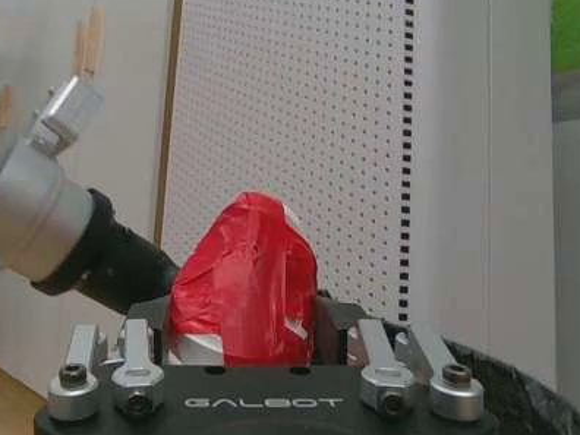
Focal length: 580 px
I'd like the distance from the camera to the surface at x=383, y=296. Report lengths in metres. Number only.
0.631

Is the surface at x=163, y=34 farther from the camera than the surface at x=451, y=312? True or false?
true

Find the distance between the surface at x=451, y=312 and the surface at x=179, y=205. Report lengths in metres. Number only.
0.510

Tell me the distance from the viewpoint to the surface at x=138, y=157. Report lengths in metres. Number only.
1.097

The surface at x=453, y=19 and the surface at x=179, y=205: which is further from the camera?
surface at x=179, y=205

